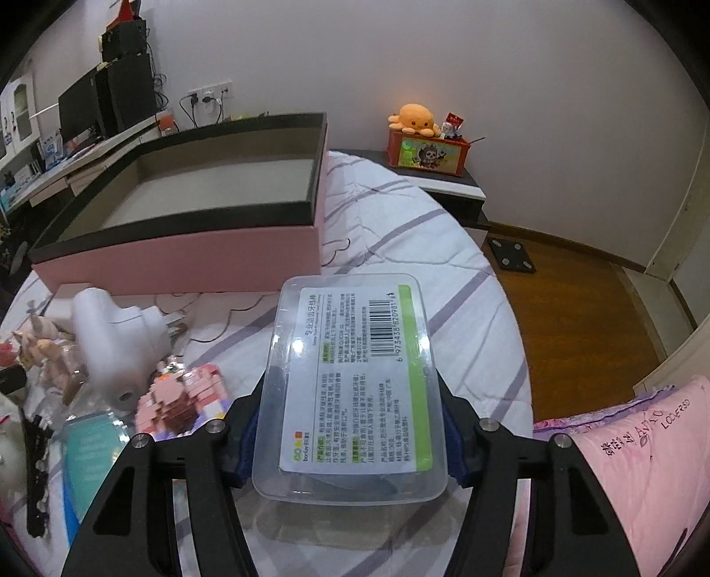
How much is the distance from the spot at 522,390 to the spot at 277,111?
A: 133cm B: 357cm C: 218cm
A: 133cm
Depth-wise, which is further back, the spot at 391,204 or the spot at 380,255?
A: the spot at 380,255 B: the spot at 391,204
B: the spot at 391,204
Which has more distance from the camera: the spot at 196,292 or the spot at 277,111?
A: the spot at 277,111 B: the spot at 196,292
A: the spot at 277,111
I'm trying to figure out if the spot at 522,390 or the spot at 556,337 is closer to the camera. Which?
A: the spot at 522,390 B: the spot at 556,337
A: the spot at 522,390
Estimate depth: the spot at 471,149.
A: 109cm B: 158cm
A: 109cm
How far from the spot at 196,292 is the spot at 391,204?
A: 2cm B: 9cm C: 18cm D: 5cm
C: 18cm
